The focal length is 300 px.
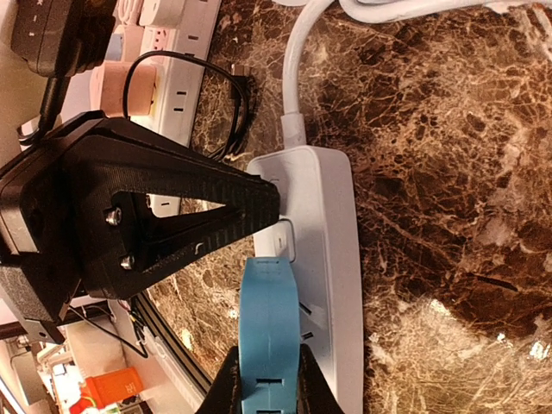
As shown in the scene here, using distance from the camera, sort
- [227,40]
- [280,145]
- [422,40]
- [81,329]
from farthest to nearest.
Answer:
[81,329] → [227,40] → [280,145] → [422,40]

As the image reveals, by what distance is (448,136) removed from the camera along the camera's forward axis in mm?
93

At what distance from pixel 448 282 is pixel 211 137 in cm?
17.5

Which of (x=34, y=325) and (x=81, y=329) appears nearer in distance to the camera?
(x=34, y=325)

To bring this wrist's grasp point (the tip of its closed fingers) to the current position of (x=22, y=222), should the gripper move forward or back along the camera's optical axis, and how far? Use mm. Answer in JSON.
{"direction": "back", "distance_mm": 34}

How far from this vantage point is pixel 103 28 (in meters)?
0.081

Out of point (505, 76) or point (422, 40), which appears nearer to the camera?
point (505, 76)

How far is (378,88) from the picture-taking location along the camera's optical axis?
11.1cm

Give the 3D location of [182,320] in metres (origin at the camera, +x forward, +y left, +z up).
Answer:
(0.305, 0.096, -0.126)

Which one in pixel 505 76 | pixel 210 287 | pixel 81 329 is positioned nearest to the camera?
pixel 505 76

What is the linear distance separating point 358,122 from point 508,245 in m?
0.079

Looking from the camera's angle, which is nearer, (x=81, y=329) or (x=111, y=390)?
(x=111, y=390)

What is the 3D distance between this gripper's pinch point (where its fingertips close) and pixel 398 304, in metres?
0.063

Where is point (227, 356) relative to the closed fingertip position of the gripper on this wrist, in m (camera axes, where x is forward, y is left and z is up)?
(-0.011, 0.013, 0.006)

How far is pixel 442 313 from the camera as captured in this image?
102 mm

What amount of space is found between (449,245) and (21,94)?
0.168 metres

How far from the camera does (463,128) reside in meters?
0.088

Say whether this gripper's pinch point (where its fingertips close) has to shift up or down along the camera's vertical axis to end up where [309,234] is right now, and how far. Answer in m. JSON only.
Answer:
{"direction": "up", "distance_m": 0.041}

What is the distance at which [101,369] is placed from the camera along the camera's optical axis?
633 mm

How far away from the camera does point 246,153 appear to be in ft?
0.592

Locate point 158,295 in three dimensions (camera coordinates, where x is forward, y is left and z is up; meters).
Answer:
(0.355, 0.143, -0.114)

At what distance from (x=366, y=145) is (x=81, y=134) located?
0.115m

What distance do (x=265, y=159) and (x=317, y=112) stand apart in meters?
0.037

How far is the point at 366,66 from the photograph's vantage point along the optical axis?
0.112 meters

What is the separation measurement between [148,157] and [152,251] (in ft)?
0.136

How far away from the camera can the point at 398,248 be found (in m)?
0.115

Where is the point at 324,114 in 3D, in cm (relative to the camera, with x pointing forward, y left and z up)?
(13.3, -2.7, 4.4)
